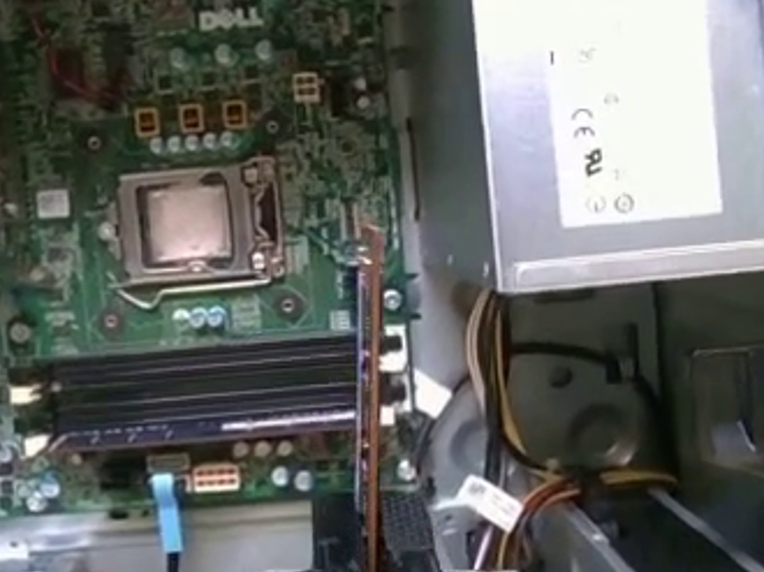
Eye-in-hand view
Please, the length of the square silver processor at 207,223?
1: 0.07 m 2: 0.13 m
1: 0.07 m
How far are the square silver processor at 207,223 and the motherboard at 103,188 from each other?
1: 0.31 m 2: 0.16 m 3: 0.09 m 4: 0.05 m
4: 0.05 m
Tell me how wide the square silver processor at 207,223 is.
1: 0.08 m 2: 0.05 m
2: 0.05 m
Give me the range from the camera to the square silver processor at 207,223.
1: 0.81 m 2: 0.38 m
2: 0.38 m
